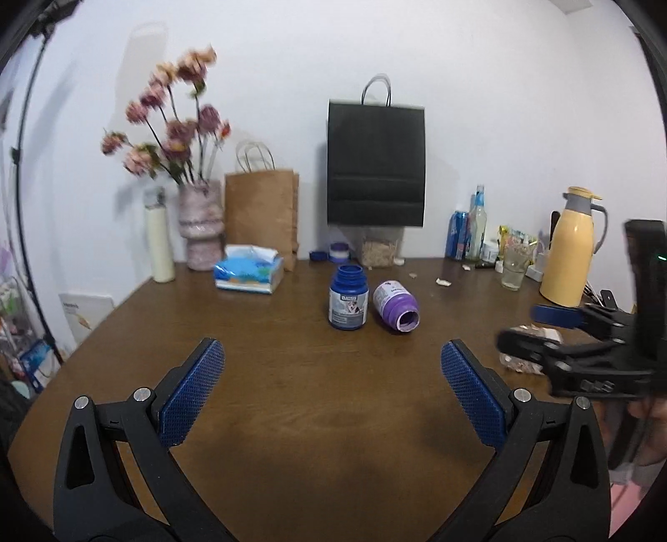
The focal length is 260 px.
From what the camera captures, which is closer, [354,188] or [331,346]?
[331,346]

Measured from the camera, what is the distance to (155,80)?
1.158 ft

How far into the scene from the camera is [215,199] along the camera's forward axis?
0.597 m

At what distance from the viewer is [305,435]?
0.216 m

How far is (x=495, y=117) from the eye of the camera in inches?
26.57

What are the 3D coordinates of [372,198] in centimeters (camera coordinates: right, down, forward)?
(9.9, -16.5, 60.8)

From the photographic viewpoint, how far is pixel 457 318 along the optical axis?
1.441 ft

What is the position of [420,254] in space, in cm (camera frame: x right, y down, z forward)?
(29.3, -3.8, 81.7)

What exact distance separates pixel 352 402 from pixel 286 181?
20.89 inches

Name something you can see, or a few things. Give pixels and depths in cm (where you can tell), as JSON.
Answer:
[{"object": "tissue box", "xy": [249, 273], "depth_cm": 50.5}, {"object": "black bag", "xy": [376, 165], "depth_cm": 58.4}, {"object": "flower vase", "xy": [201, 225], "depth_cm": 58.3}, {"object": "yellow thermos", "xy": [571, 250]}, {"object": "brown table", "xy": [292, 367], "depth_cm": 31.7}, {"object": "dark blue open jar", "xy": [348, 298], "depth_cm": 38.6}]

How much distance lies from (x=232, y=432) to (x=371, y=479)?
14.5 cm

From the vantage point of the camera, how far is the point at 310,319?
0.437m

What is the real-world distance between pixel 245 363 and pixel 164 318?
0.693 ft

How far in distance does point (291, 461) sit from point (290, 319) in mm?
269

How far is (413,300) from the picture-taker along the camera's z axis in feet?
1.276

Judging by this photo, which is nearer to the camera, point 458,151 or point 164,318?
point 164,318

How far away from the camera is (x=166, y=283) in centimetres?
53.7
